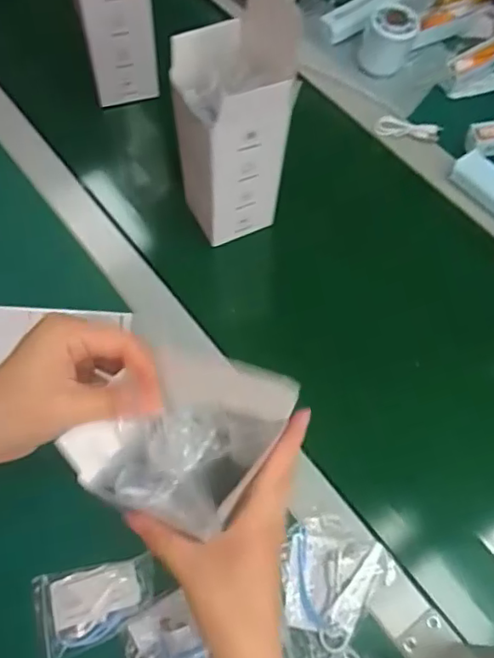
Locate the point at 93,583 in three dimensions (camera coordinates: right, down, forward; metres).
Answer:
(-0.124, 0.204, 0.451)

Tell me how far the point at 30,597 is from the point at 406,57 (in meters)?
0.71

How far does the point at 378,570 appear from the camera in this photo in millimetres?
465

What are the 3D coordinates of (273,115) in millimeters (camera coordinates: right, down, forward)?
(20, -177, 489)

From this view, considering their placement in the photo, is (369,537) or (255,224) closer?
(369,537)

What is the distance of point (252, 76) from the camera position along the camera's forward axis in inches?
18.44

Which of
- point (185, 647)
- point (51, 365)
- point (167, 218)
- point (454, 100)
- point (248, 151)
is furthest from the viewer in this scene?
point (167, 218)

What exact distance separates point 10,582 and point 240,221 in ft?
1.29

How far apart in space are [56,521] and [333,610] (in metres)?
0.23

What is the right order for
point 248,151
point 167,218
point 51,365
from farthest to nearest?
1. point 167,218
2. point 248,151
3. point 51,365

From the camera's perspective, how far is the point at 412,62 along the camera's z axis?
2.424 ft

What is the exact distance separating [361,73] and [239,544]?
2.045 ft

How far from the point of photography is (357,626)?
0.45m

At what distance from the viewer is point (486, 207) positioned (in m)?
0.64

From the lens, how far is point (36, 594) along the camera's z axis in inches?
18.01

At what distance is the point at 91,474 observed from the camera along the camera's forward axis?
317 millimetres

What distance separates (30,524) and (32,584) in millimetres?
47

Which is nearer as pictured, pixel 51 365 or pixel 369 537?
pixel 51 365

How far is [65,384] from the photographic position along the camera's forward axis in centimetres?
29.0

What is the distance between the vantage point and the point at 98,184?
819mm

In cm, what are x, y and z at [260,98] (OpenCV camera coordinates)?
(0.9, -18.2, 46.8)

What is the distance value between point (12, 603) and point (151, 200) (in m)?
0.57

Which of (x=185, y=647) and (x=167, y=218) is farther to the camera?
(x=167, y=218)
